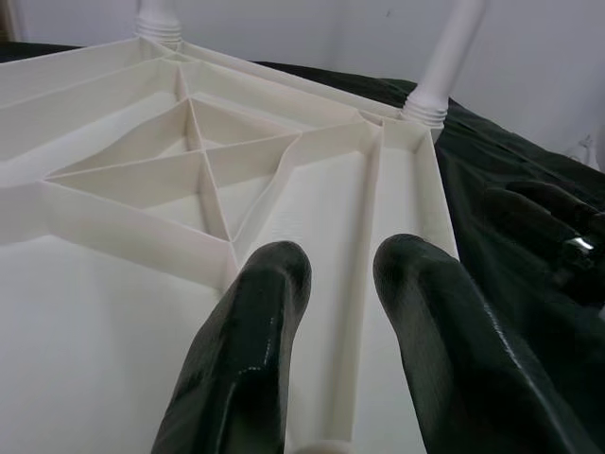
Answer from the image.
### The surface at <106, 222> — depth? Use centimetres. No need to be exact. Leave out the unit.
17

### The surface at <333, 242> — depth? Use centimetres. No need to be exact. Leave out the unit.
23

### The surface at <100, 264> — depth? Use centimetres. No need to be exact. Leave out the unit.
17

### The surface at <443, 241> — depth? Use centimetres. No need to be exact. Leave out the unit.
23

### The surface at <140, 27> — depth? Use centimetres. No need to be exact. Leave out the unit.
38

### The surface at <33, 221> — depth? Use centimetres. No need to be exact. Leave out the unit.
17

